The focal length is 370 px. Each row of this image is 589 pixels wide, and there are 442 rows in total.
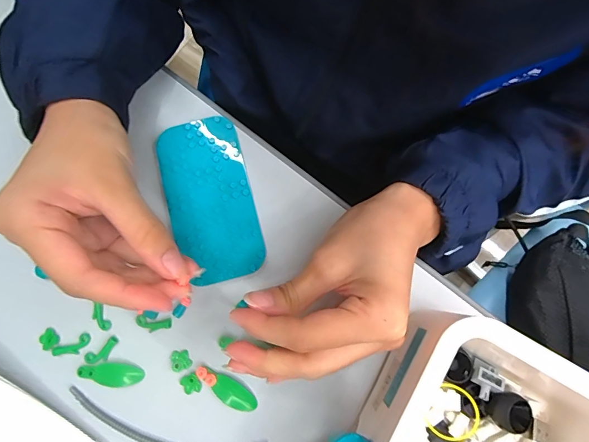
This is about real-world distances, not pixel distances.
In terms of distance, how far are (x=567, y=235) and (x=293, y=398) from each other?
409 mm

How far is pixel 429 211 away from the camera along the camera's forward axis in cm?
23.4

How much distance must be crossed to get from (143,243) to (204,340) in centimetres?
10.8

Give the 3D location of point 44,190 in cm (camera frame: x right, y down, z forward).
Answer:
(-11.8, -1.4, 17.0)

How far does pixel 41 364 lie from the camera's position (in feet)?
0.868

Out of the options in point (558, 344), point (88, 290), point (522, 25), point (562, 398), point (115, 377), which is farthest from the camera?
point (558, 344)

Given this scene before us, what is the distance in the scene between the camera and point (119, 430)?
10.06 inches

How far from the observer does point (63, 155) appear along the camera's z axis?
180 mm

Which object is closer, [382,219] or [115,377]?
[382,219]

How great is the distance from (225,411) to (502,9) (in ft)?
0.970

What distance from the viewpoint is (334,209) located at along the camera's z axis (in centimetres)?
27.8

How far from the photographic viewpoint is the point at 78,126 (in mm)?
189

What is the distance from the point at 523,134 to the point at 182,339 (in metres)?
0.294

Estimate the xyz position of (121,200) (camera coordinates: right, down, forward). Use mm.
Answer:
(-89, -11, 187)

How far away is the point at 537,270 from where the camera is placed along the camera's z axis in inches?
18.84

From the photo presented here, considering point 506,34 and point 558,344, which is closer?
point 506,34

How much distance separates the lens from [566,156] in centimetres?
28.7

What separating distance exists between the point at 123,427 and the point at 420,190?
259 mm

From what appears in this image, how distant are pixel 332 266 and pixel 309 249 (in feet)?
0.223

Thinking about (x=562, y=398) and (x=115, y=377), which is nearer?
(x=562, y=398)

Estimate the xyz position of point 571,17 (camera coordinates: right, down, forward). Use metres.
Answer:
(0.137, -0.101, 0.182)

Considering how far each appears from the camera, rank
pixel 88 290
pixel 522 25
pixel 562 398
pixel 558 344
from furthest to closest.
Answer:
pixel 558 344 → pixel 562 398 → pixel 522 25 → pixel 88 290

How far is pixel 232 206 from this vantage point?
0.900ft
